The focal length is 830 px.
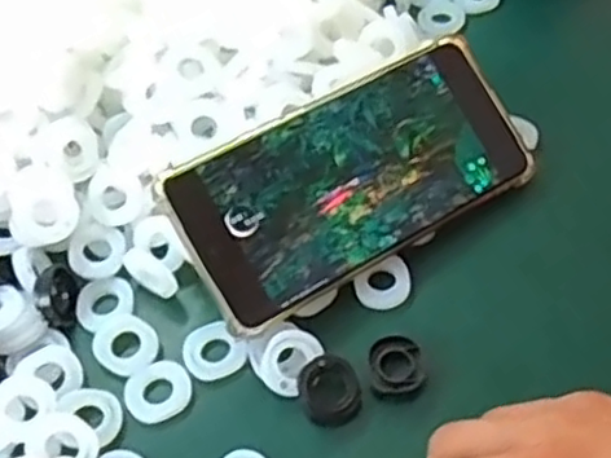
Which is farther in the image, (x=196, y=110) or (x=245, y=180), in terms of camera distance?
(x=196, y=110)

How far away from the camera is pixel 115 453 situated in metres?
0.328

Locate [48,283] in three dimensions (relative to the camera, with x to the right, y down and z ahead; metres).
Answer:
(-0.113, 0.024, 0.370)

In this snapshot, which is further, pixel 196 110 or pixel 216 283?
pixel 196 110

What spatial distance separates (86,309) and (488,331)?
17.8cm

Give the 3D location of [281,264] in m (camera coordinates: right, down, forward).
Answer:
(-0.010, 0.015, 0.351)

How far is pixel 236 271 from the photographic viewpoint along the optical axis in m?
0.346

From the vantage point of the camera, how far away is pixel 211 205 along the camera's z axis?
35.0 cm

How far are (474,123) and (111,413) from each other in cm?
20.8

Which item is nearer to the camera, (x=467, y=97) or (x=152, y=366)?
(x=152, y=366)

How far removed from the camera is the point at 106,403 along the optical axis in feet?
1.131

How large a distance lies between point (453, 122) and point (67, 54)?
0.188 m

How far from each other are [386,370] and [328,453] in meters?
0.041

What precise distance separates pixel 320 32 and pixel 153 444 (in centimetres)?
21.1

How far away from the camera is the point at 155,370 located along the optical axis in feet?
1.162

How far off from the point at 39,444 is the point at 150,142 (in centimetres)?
14.6

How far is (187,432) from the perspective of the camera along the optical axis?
339mm

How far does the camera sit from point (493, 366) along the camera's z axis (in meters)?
0.344

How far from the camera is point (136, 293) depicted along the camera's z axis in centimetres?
37.6

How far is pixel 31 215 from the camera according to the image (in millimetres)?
377

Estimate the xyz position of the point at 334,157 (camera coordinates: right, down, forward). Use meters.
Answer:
(0.013, -0.032, 0.368)
